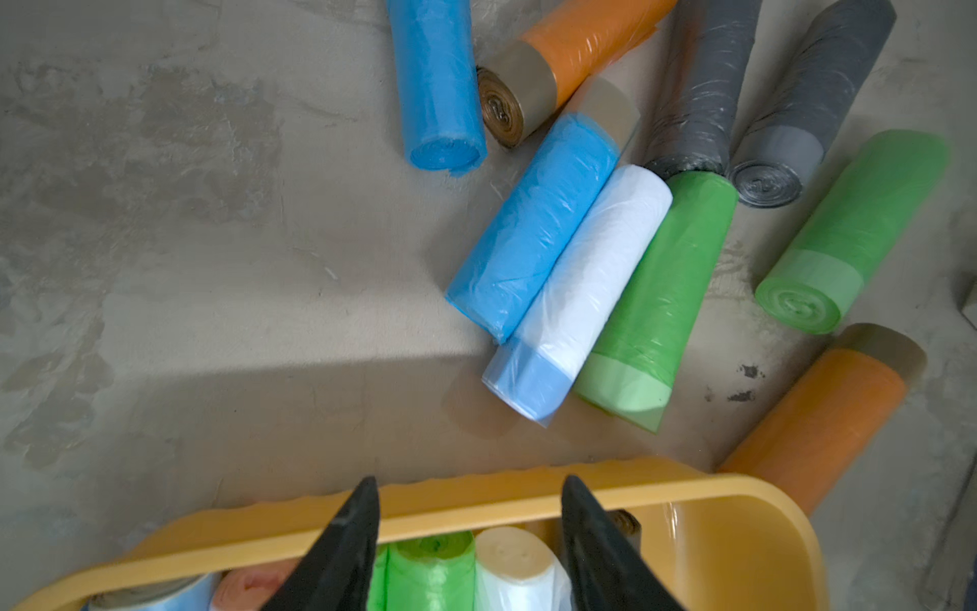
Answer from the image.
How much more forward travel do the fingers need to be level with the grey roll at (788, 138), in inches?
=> About 6.8 in, forward only.
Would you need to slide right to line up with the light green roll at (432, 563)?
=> nope
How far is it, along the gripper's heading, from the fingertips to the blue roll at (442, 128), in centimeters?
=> 12.9 cm ahead.
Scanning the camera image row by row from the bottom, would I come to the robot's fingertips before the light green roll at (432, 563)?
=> Nope.
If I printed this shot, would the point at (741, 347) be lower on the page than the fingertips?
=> Nope.
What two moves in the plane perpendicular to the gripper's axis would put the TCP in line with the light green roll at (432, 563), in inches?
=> It's 0.7 in to the left and 3.5 in down.
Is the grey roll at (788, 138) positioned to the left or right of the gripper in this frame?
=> Going by the photo, right.
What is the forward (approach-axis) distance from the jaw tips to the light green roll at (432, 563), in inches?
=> Around 1.1 in to go.
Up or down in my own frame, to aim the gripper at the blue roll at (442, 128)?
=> For pointing at the blue roll at (442, 128), the required vertical shift in the gripper's frame is up.
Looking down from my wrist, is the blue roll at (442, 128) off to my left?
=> yep
